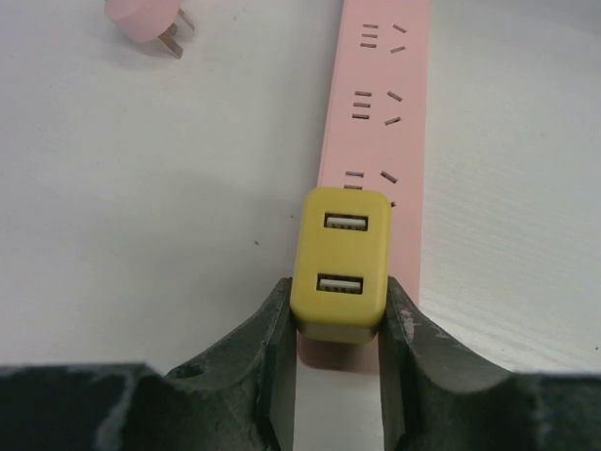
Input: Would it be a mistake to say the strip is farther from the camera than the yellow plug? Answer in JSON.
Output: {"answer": "no"}
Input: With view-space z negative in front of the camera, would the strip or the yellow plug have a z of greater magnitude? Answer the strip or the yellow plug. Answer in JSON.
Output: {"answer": "the strip"}
